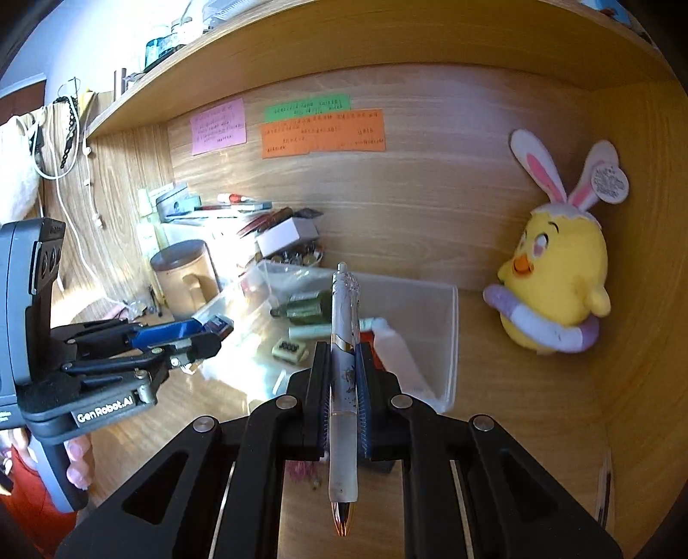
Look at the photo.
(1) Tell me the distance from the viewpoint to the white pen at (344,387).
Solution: Approximately 107 mm.
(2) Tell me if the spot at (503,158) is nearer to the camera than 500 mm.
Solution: Yes
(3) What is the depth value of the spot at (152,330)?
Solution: 158 mm from the camera.
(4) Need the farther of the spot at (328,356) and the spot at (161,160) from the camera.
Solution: Looks like the spot at (161,160).
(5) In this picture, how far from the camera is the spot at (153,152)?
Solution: Close to 411 mm.
